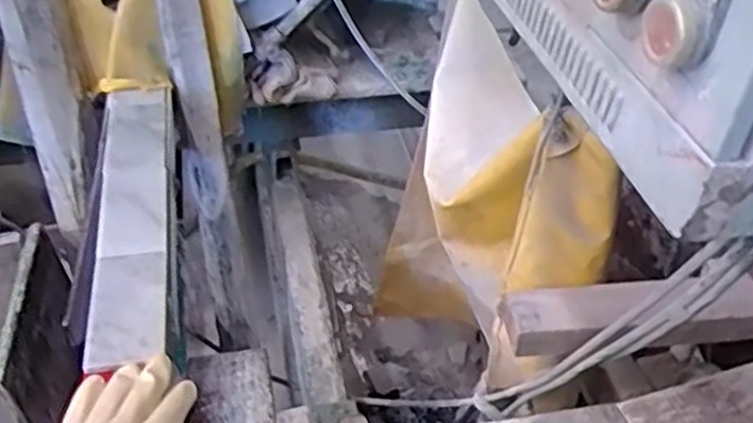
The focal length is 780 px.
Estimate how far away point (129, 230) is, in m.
0.818
